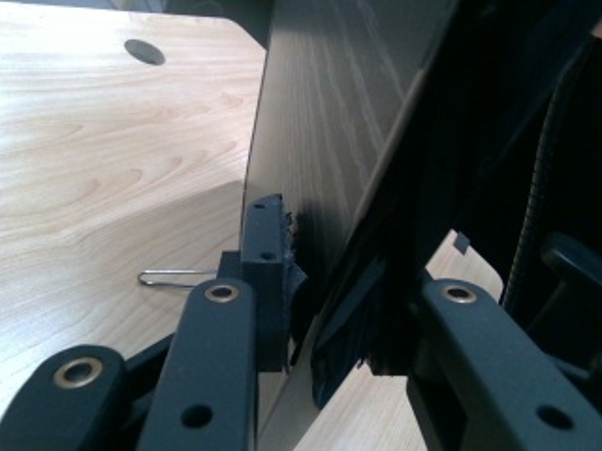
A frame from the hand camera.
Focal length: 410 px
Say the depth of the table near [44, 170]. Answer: 11.6 inches.
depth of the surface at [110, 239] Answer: 11.4 inches.
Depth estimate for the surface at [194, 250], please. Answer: 12.8 inches.
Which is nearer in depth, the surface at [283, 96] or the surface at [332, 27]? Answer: The surface at [332, 27].
